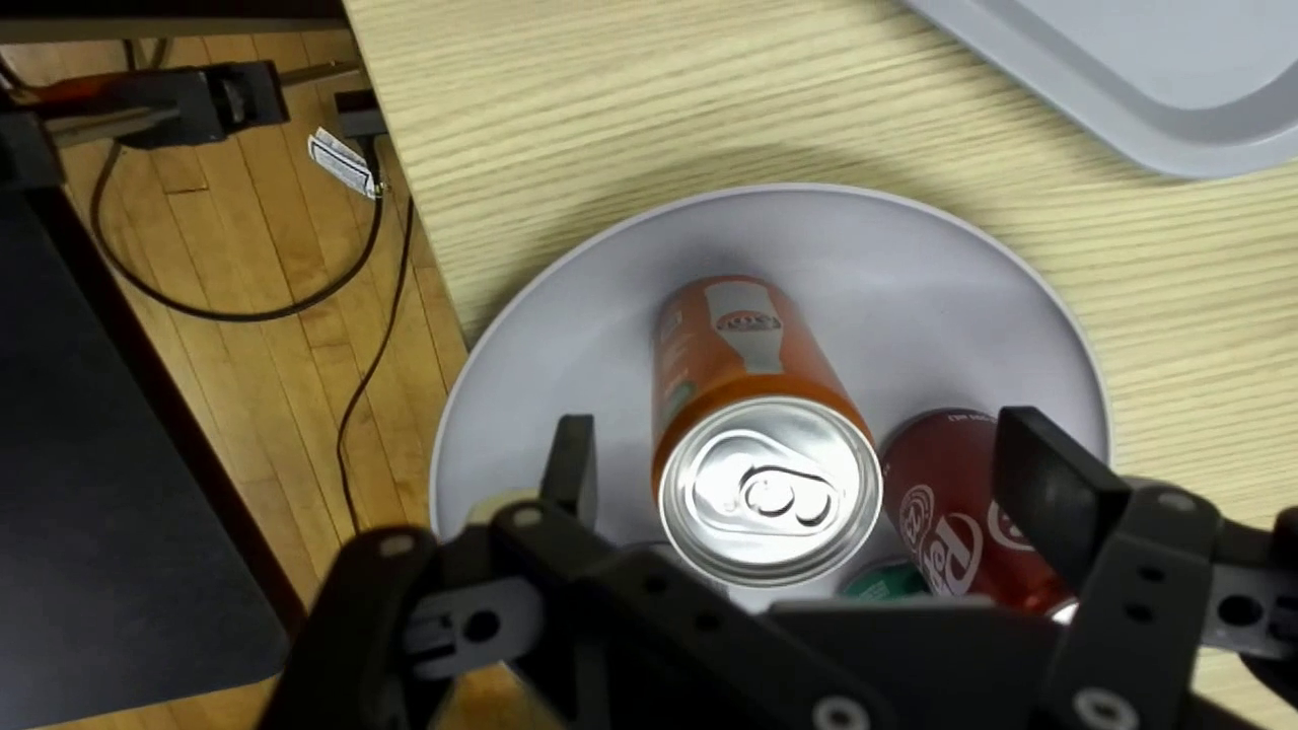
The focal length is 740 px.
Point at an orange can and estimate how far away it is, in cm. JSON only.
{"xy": [768, 480], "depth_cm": 17.3}
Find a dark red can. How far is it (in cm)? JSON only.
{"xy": [976, 556], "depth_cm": 22.0}
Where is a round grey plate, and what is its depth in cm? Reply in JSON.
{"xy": [944, 327], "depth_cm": 27.0}
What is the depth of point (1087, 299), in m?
0.272
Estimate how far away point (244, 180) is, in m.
1.006
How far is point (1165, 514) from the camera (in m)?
0.115
